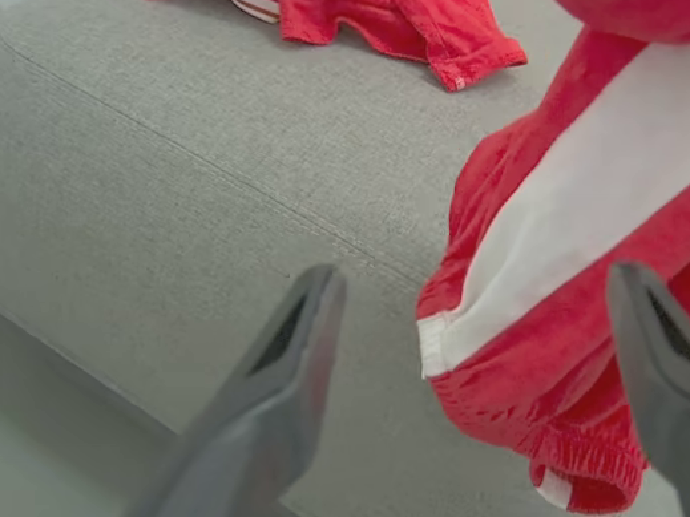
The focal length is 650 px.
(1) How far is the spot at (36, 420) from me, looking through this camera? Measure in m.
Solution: Approx. 0.623 m
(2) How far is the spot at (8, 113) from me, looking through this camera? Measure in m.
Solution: Approx. 0.451 m
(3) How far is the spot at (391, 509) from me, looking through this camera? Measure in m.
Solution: Approx. 0.410 m
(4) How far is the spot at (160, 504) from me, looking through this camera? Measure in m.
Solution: Approx. 0.071 m
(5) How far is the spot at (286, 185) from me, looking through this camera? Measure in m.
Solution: Approx. 0.390 m
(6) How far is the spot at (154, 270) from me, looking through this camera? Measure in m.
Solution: Approx. 0.423 m
